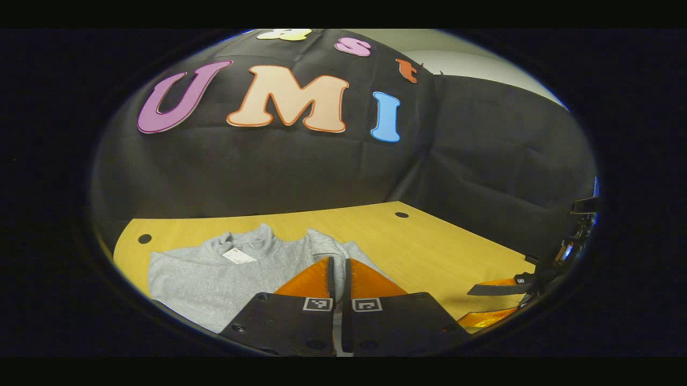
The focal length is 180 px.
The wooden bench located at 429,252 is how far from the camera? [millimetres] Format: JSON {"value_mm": 396}
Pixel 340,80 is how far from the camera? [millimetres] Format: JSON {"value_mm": 406}
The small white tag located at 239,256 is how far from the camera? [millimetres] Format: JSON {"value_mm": 264}
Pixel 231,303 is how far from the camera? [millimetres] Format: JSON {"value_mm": 155}
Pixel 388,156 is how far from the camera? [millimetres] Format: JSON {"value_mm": 642}
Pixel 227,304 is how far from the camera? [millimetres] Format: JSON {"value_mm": 151}
